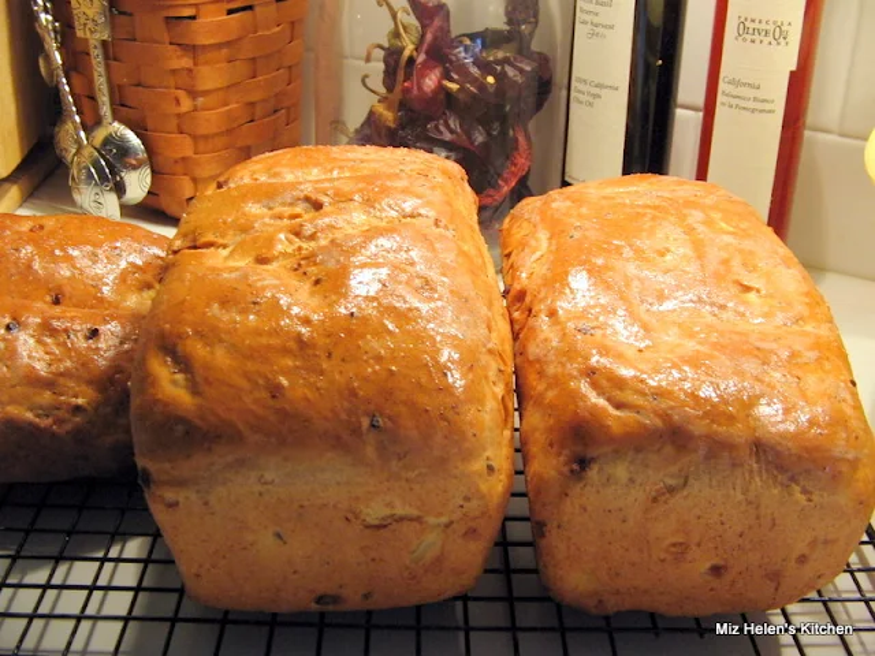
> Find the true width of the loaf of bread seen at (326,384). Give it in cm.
13.5
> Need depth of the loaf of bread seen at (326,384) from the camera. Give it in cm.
49.9
